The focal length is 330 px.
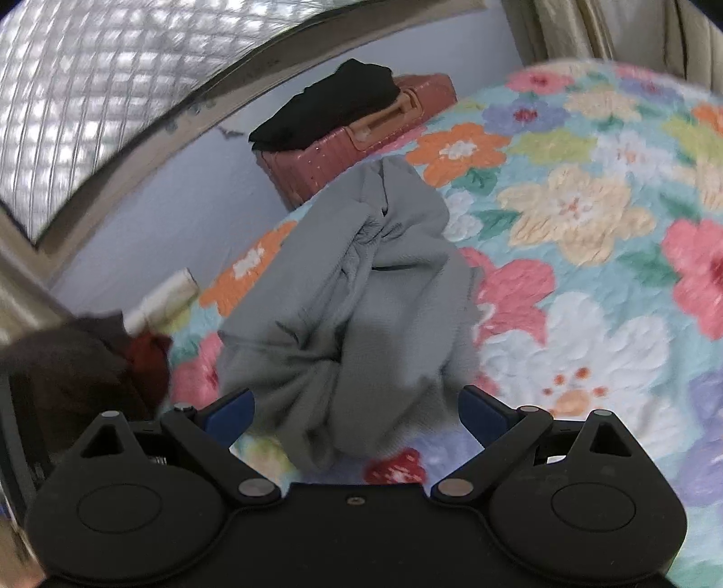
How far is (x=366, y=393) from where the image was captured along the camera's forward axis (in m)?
0.235

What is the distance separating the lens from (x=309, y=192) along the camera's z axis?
59.0 centimetres

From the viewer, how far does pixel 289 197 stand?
0.745 m

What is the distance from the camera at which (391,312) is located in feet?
0.875

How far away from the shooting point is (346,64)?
25.09 inches

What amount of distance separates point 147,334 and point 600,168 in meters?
0.668

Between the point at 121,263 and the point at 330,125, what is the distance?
24.05 inches

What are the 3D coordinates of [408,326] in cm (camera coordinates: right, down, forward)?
(4.0, 0.9, 25.0)

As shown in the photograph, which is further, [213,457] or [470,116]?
[470,116]

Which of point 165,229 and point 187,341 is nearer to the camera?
point 187,341

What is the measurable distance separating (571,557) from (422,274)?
0.251 m

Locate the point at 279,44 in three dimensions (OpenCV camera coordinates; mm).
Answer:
(-184, -663, 613)

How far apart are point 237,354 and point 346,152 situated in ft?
1.376

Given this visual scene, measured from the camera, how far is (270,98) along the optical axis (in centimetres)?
68.6

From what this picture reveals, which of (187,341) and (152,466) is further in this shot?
(187,341)

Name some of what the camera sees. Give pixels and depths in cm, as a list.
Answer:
- bed (579,217): 28.1 cm

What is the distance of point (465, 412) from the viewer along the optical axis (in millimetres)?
123

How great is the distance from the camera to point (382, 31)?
0.701 m
